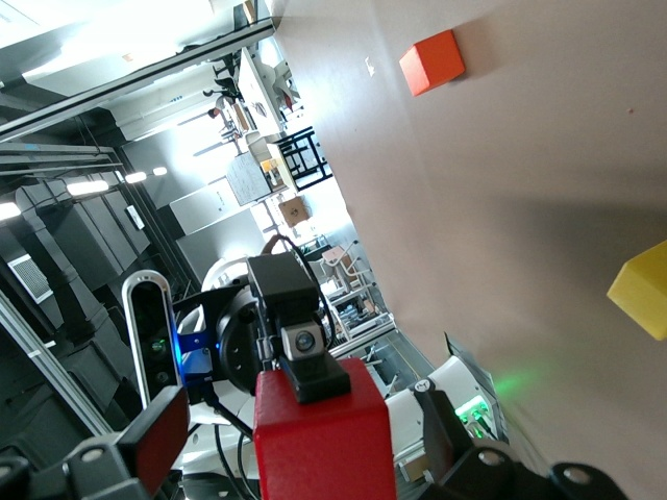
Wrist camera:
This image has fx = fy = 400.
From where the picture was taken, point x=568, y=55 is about 324 mm away.
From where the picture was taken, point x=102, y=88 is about 1162 mm away.
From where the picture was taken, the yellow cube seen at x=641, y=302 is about 300 mm away.
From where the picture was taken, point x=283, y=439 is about 161 mm away.
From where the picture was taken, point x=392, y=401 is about 945 mm away.
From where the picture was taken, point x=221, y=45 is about 1224 mm away.
